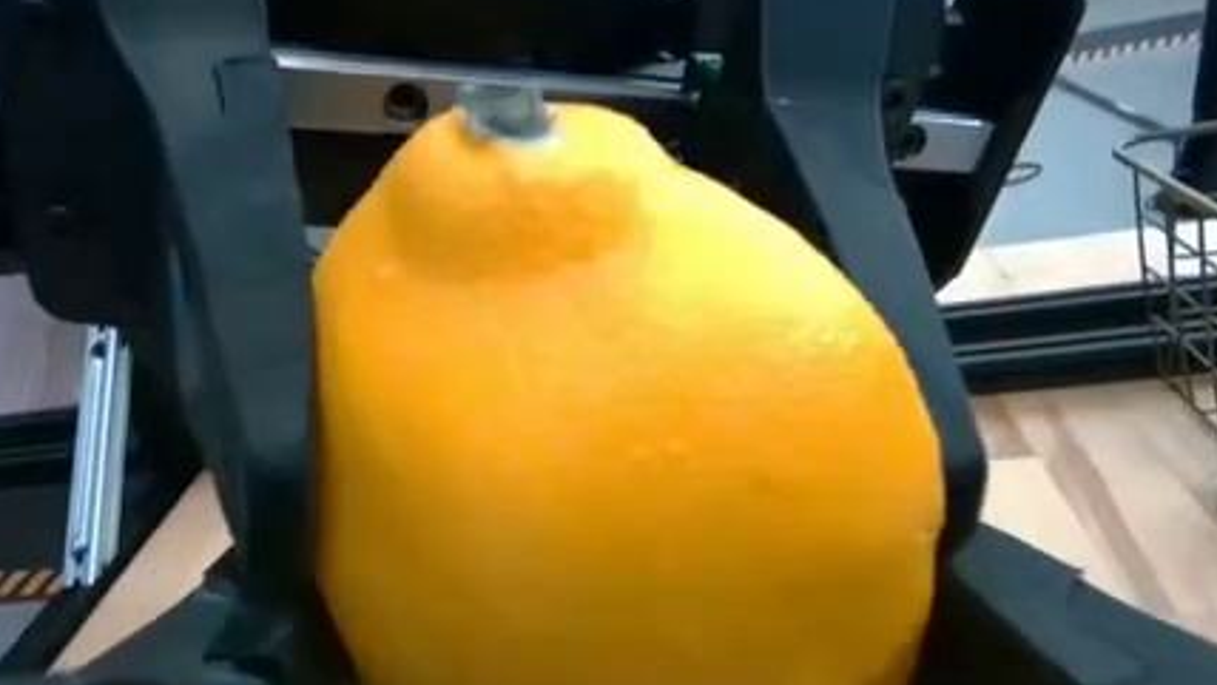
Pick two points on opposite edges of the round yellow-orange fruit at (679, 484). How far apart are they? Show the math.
Real span ~ 4.8 cm
Edges: (321, 489), (938, 482)
Span in pixels = sqrt((938 - 321)**2 + (489 - 482)**2) = 617 px
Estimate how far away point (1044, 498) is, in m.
0.40
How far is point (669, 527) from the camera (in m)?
0.06
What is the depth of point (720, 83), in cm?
12.1
